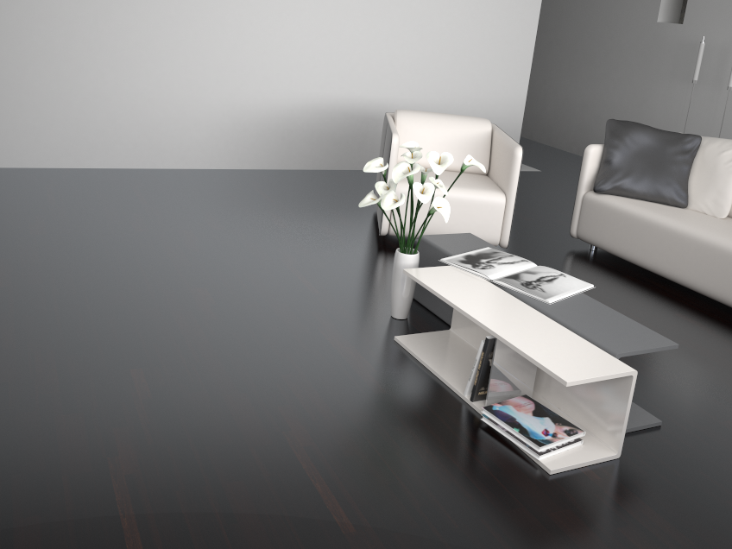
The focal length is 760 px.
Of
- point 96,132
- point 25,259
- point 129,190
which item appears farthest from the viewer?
point 96,132

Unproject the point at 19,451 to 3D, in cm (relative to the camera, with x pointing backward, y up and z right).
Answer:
(-224, -51, -100)

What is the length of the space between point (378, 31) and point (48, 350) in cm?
404

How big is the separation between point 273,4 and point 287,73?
54 cm

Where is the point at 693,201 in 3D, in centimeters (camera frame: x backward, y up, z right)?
(-454, 43, 194)

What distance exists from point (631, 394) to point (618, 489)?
293 millimetres

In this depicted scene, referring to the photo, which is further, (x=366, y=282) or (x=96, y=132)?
(x=96, y=132)

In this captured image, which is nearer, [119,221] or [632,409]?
[632,409]

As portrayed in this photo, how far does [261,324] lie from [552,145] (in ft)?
20.4

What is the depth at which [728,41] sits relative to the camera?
21.2 feet

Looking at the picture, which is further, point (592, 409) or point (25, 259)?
point (25, 259)

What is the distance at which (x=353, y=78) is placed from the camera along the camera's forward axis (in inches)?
236

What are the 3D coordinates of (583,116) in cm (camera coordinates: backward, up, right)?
(-814, 171, 235)

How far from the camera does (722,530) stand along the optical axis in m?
2.31

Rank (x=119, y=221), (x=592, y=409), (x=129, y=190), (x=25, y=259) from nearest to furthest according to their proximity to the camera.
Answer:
(x=592, y=409) < (x=25, y=259) < (x=119, y=221) < (x=129, y=190)

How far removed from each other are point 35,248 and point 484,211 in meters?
2.42

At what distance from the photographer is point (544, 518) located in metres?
2.26

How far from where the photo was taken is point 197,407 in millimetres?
2581

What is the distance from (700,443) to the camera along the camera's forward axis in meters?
2.76

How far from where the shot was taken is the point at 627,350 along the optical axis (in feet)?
8.63

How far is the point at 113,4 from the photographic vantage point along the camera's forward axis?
16.5ft

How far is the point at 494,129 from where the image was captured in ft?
16.1

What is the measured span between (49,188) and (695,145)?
402 centimetres
